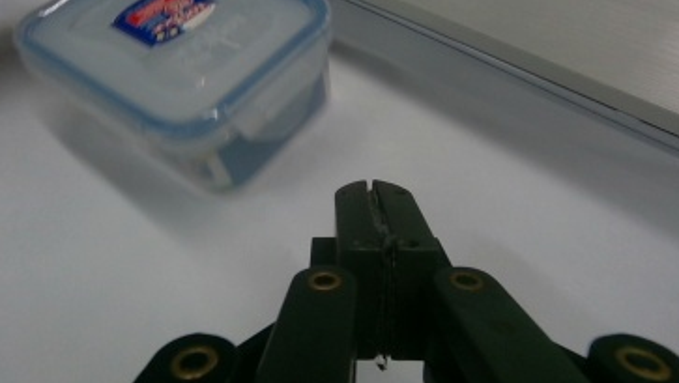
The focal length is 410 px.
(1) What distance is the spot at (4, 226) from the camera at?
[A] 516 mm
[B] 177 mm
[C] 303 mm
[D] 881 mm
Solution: B
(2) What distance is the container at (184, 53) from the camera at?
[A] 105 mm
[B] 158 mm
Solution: B
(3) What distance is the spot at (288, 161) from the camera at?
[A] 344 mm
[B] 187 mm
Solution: B
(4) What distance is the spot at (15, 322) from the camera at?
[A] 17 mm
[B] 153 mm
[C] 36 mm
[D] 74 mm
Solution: B
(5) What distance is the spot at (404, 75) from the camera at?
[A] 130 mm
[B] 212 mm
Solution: B
